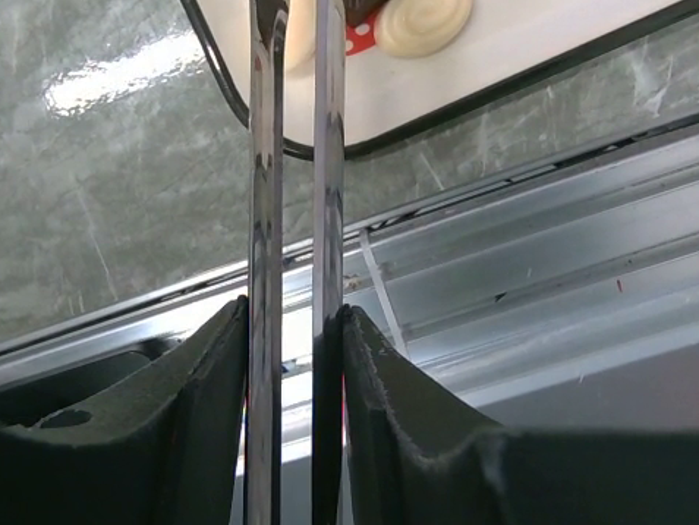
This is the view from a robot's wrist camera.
**What depth does the camera see the spot at pixel column 689, row 52 at? Answer in a sentence.**
Measured from the camera, the spot at pixel column 689, row 52 is 23.1 cm away.

**What distance is there between the spot at pixel column 307, row 141 and the metal frame rail at column 554, row 288? Answer in a sentence.**
The 3D distance between the spot at pixel column 307, row 141 and the metal frame rail at column 554, row 288 comes to 12.4 cm.

**So how far away from us is the metal frame rail at column 554, row 288 in this picture? Answer in a sentence.**
The camera is separated from the metal frame rail at column 554, row 288 by 25.4 cm.

**Give the depth of the spot at pixel column 493, row 8 relative to the camera. Answer in a sentence.**
The image puts the spot at pixel column 493, row 8 at a depth of 22.3 cm.

**Range to the spot at pixel column 307, row 141? Answer in a sentence.**
The depth of the spot at pixel column 307, row 141 is 22.9 cm.

**Which sits in front relative to the camera, the spot at pixel column 50, row 18 or the spot at pixel column 0, row 518? Answer in a sentence.**
The nearer to the camera, of the spot at pixel column 50, row 18 and the spot at pixel column 0, row 518, is the spot at pixel column 0, row 518.

**Based on this photo, what's the distance between the spot at pixel column 0, row 518 and the spot at pixel column 652, row 160? Answer in a sentence.**
In the real scene, the spot at pixel column 0, row 518 and the spot at pixel column 652, row 160 are separated by 25.9 cm, point to point.

